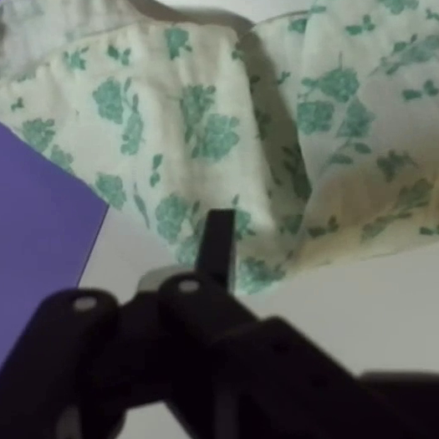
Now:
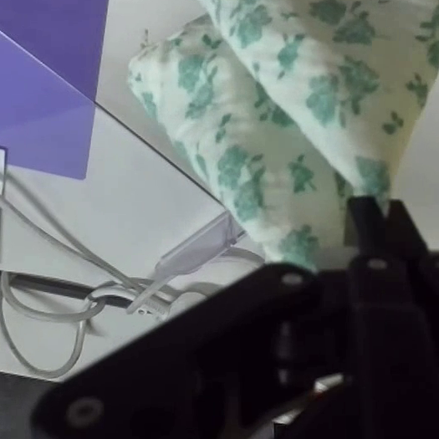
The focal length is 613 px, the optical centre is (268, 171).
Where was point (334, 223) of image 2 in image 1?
moved
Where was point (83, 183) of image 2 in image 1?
out of view
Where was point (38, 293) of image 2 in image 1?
out of view
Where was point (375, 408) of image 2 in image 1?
on the gripper
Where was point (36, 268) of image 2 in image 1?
out of view
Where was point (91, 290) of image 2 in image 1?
out of view
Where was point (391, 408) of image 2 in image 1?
on the gripper
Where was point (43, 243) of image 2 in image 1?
out of view
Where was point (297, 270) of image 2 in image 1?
on the gripper
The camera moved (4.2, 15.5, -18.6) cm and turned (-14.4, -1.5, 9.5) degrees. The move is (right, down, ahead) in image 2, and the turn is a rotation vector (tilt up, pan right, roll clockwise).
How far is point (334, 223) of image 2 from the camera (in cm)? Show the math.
Match in image 1: it moved, so can't triangulate
Depth ≈ 18.0 cm
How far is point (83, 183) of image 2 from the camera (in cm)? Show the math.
Match in image 1: out of view, so can't triangulate
Depth ≈ 57.4 cm
